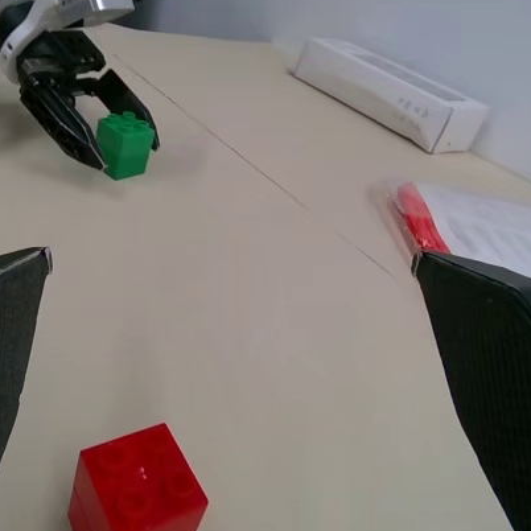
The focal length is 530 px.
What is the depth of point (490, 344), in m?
0.07
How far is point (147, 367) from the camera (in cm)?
24.0
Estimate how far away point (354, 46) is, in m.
0.81
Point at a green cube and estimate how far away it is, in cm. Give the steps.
Position in the image: (123, 136)
Opposite edges: (120, 117), (135, 175)
Apparent size = √((135 − 120)² + (175 − 117)²) = 60 px
Actual size ≈ 4.4 cm
Distance = focal length × actual size / apparent size = 530 × 4.4 / 60 = 38.9 cm
